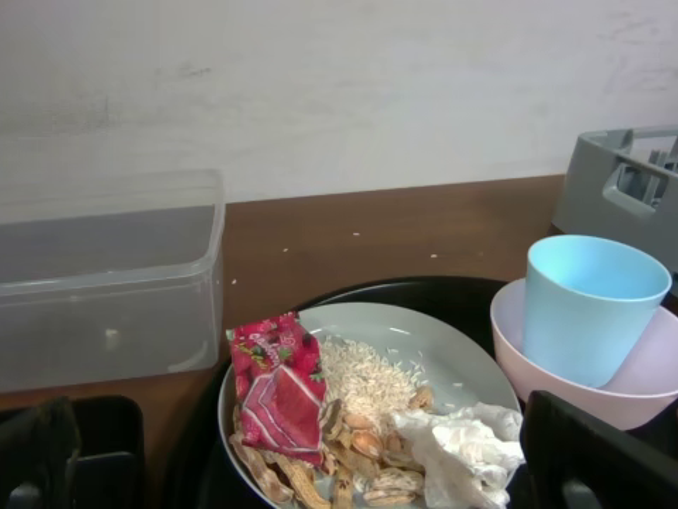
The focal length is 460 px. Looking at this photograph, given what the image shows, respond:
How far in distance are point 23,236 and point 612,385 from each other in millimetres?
518

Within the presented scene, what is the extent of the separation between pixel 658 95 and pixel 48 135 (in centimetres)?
81.1

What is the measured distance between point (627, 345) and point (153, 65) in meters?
0.526

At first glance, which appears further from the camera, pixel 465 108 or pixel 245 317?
pixel 465 108

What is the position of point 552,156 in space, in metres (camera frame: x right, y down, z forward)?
(0.306, -0.141, 0.682)

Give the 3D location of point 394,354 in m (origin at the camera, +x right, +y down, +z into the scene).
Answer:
(0.041, 0.074, 0.345)

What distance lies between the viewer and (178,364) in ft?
1.076

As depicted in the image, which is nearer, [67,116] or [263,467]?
[263,467]

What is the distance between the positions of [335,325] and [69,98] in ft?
1.367

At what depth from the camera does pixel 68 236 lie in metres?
0.436

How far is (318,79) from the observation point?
22.13 inches

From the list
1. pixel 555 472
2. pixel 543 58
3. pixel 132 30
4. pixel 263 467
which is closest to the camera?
pixel 555 472

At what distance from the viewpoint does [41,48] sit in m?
0.477

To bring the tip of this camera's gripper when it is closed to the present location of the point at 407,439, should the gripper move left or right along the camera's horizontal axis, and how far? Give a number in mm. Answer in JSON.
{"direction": "right", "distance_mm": 46}

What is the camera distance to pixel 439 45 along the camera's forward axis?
0.575 metres

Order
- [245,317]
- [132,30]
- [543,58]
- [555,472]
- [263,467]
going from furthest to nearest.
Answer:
[543,58] → [132,30] → [245,317] → [263,467] → [555,472]

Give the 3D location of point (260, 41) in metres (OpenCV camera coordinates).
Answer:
(-0.092, -0.248, 0.528)

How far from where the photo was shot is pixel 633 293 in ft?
0.977

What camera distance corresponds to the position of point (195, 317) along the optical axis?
304 mm

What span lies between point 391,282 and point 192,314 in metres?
0.171

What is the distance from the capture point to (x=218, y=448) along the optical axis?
274 millimetres

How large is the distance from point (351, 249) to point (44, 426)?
424 millimetres

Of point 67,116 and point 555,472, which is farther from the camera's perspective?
point 67,116

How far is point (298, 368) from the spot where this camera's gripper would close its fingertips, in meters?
0.185

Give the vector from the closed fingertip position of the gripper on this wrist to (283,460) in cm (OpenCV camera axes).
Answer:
(-2.3, 8.0, 15.7)

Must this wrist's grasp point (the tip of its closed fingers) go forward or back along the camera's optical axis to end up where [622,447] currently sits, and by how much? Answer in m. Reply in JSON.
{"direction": "back", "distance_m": 0.023}

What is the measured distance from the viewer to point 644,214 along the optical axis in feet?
1.414
